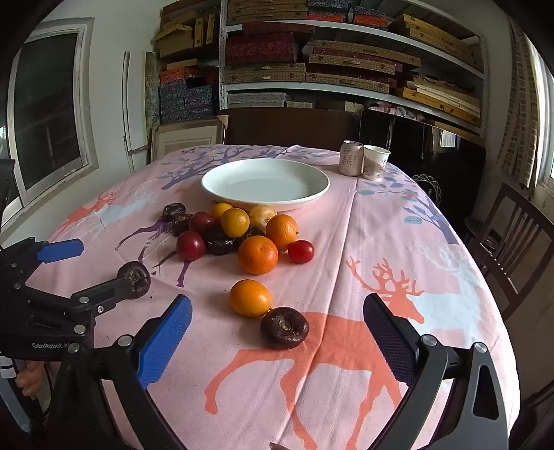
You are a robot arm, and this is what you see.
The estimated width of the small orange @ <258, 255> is 44 mm.
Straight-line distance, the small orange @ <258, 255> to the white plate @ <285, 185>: 262 mm.
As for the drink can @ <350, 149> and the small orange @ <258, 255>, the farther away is the drink can.
